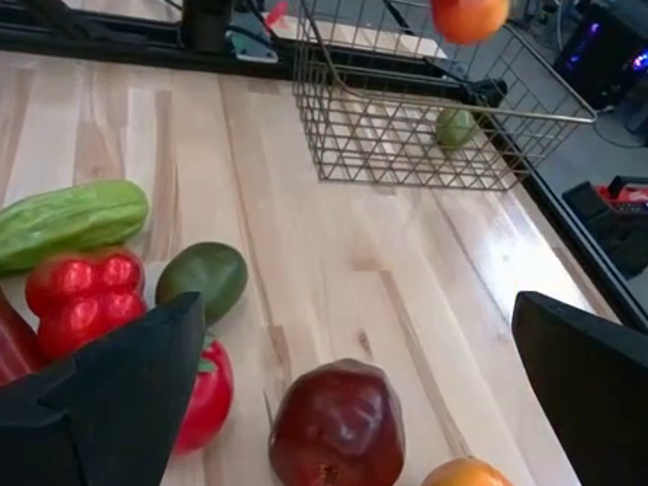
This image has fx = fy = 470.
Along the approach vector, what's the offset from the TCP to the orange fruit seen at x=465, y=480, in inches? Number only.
3.7
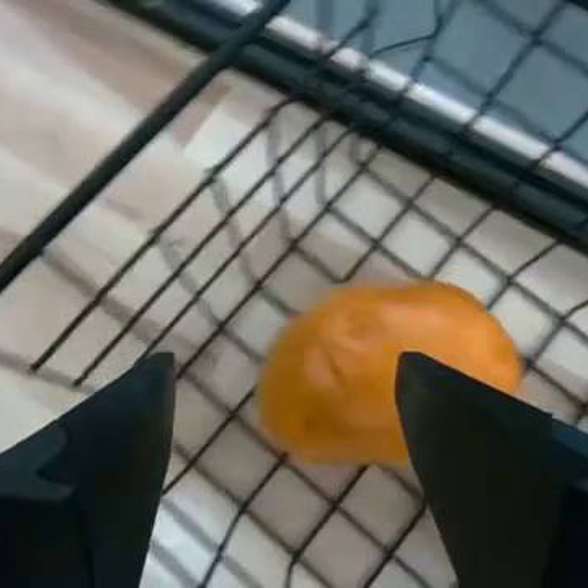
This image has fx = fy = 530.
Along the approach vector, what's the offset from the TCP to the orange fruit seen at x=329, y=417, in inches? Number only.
2.0
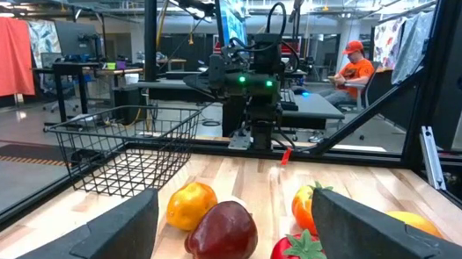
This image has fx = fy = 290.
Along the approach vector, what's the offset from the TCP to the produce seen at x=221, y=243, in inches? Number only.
6.6
